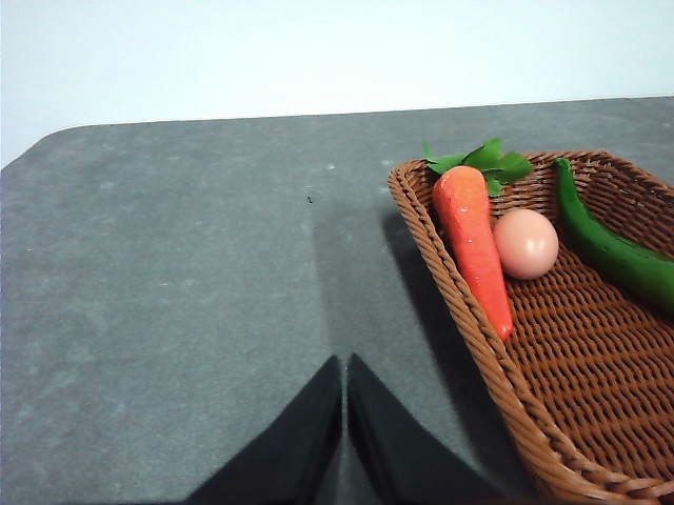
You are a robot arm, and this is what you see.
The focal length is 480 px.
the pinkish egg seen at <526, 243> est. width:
41 millimetres.
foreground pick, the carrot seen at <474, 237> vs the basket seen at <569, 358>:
The basket.
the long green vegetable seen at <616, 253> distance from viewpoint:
321 millimetres.
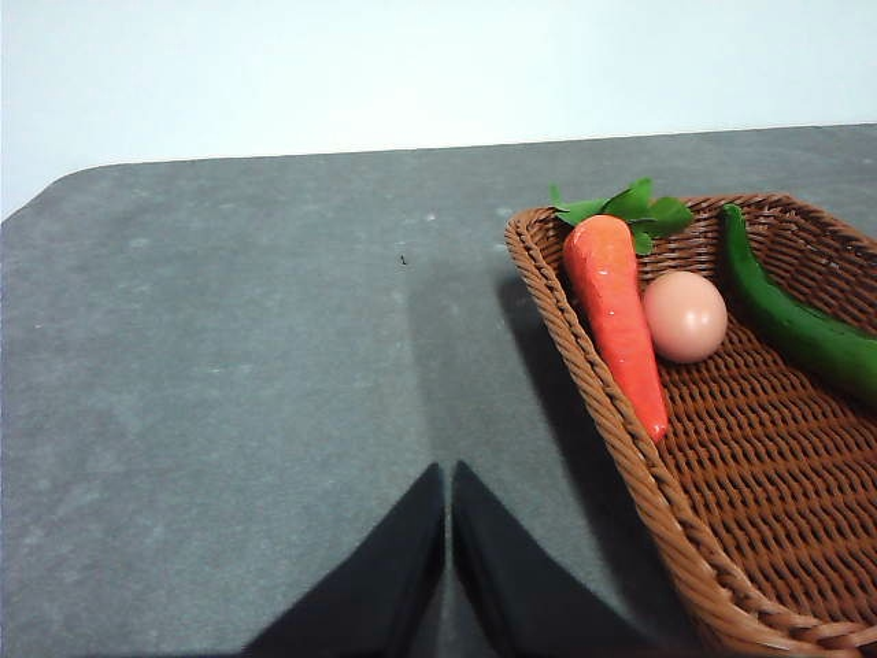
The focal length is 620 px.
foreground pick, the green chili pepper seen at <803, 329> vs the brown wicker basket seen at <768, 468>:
The brown wicker basket.
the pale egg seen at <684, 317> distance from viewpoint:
317 millimetres.
